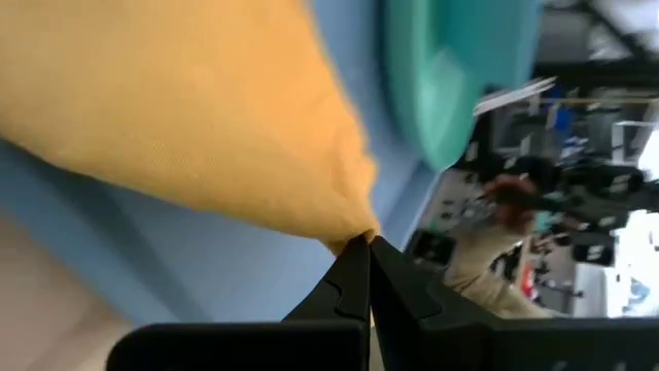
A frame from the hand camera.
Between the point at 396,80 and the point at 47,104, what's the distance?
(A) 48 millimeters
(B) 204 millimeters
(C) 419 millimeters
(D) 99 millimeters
B
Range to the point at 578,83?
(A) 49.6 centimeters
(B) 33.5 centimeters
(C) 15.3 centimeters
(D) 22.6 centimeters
A
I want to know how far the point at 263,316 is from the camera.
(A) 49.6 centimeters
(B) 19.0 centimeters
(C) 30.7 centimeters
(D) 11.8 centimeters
B
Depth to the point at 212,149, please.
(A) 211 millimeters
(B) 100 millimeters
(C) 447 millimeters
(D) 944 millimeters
B
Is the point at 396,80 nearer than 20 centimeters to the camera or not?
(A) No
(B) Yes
A
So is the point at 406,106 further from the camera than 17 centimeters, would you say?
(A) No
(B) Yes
B
